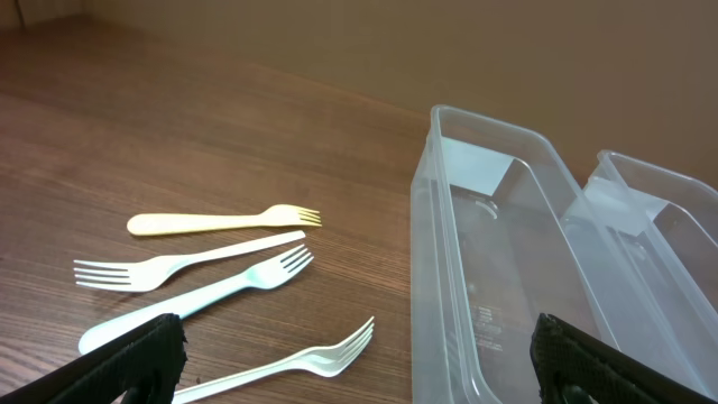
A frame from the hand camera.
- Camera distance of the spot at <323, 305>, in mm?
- around 282 mm
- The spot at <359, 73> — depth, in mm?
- around 589 mm
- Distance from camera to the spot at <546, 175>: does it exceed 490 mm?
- nope
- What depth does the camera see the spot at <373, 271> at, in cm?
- around 32.2 cm
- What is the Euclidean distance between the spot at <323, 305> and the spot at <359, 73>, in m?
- around 0.423 m
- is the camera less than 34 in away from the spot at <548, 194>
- yep
